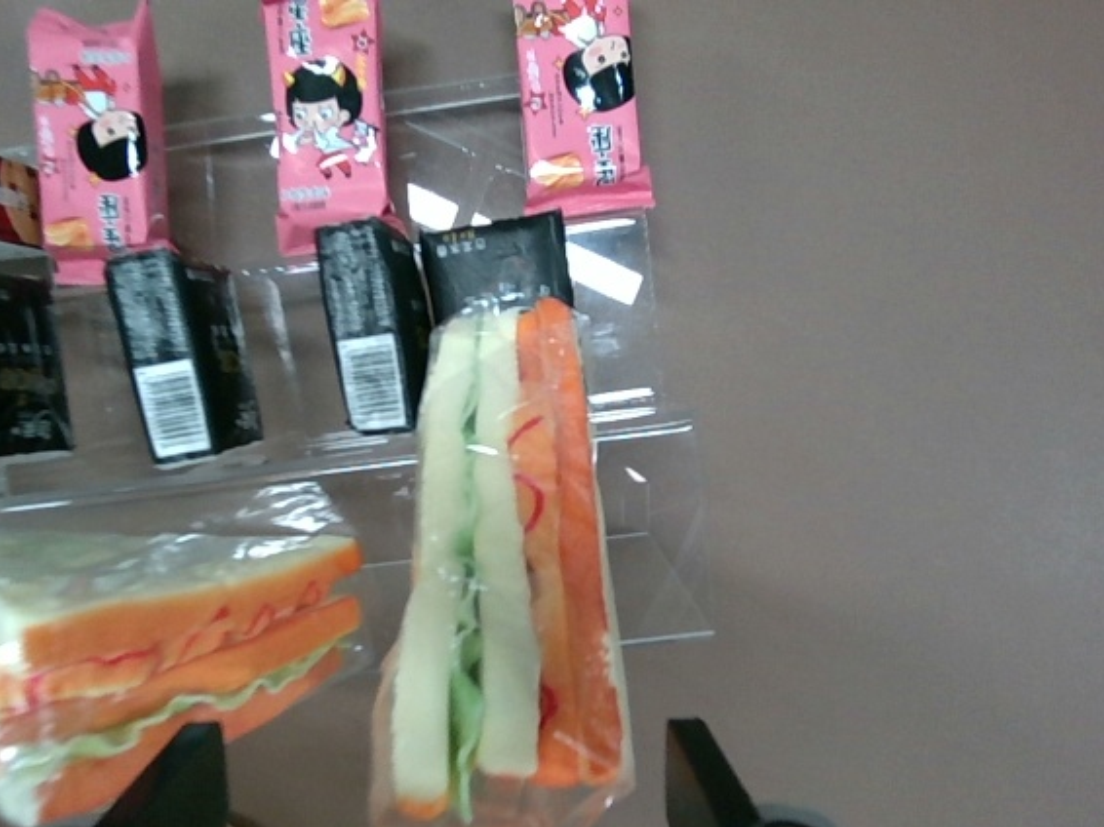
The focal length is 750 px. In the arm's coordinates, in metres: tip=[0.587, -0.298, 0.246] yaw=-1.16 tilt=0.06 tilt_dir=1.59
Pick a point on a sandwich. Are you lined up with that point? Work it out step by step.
Sandwich: pixel (504, 588)
Where the gripper would land: (456, 716)
Gap right in the image: about 0.010 m
Gap up in the image: about 0.021 m
Image right, in the arm's axes = (cos(yaw), sin(yaw)) = (cos(-1.16), sin(-1.16)) = (0.399, -0.917)
Image up, in the arm's axes = (-sin(yaw), cos(yaw)) = (0.917, 0.399)
Move = gap right * image right + gap up * image up = 0.010 * (0.399, -0.917) + 0.021 * (0.917, 0.399) = (0.023, -0.001) m
Goal = tip + move = (0.587, -0.298) + (0.023, -0.001) = (0.610, -0.299) m
Distance to move = sqrt(0.023^2 + (-0.001)^2) = 0.023 m
Lined up (within 0.02 m)? 0.023 >= 0.02, so no
